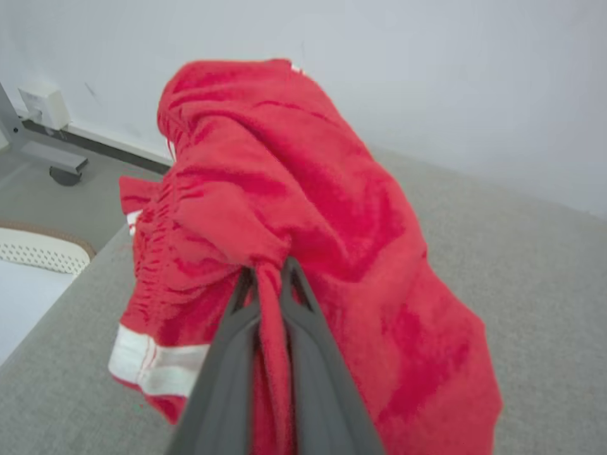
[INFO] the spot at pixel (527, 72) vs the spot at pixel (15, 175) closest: The spot at pixel (527, 72).
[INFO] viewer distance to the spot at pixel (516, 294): 23.3cm.
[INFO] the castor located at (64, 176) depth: 64.9cm.
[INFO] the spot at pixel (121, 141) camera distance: 70.5cm.
